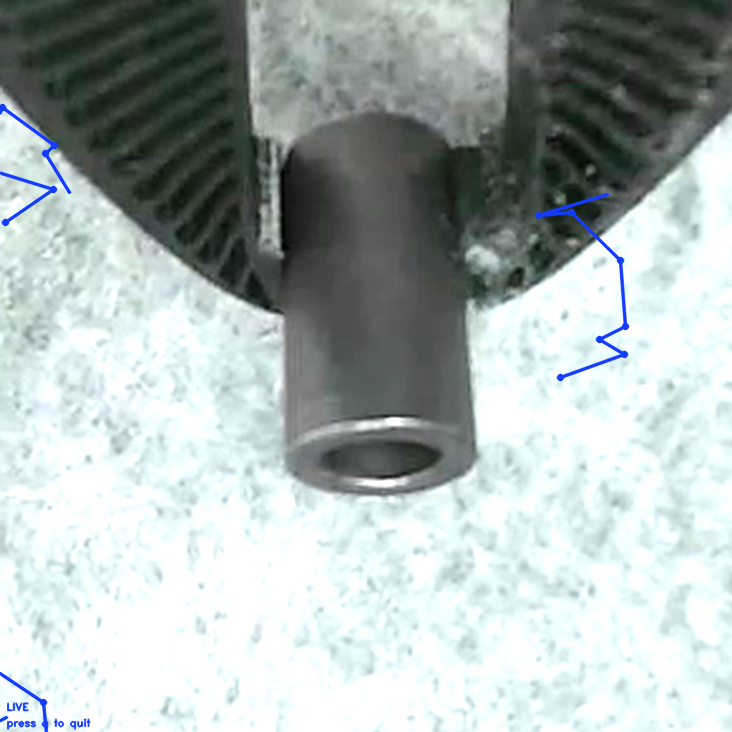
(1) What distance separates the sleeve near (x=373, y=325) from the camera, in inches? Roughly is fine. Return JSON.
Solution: {"answer_in": 4}
